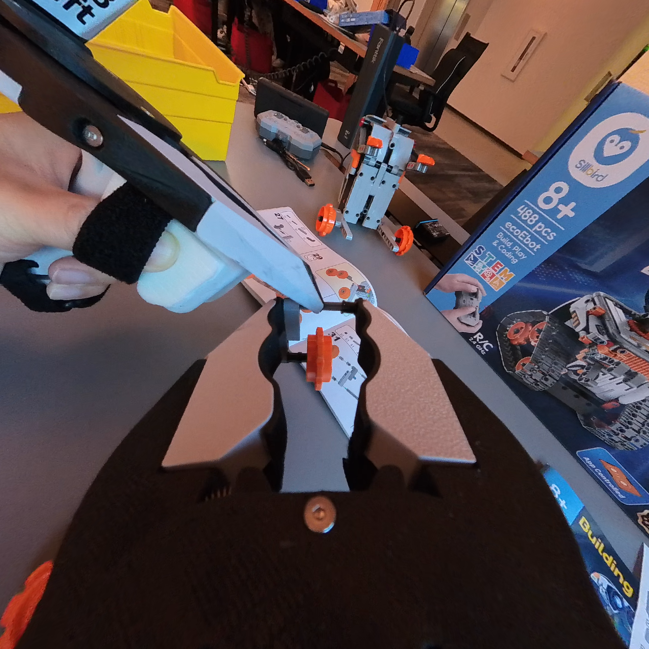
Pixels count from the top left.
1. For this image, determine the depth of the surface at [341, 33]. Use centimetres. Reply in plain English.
The distance from the camera to the surface at [341, 33] is 171.0 centimetres.
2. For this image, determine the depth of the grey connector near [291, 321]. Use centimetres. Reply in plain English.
The distance from the camera to the grey connector near [291, 321] is 14.0 centimetres.
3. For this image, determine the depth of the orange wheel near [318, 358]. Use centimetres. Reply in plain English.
The distance from the camera to the orange wheel near [318, 358] is 13.6 centimetres.
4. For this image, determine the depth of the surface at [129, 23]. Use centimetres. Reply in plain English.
The distance from the camera to the surface at [129, 23] is 35.9 centimetres.
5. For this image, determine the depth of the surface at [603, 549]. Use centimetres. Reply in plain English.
The distance from the camera to the surface at [603, 549] is 22.1 centimetres.
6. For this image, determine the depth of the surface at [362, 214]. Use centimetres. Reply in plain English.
The distance from the camera to the surface at [362, 214] is 38.7 centimetres.
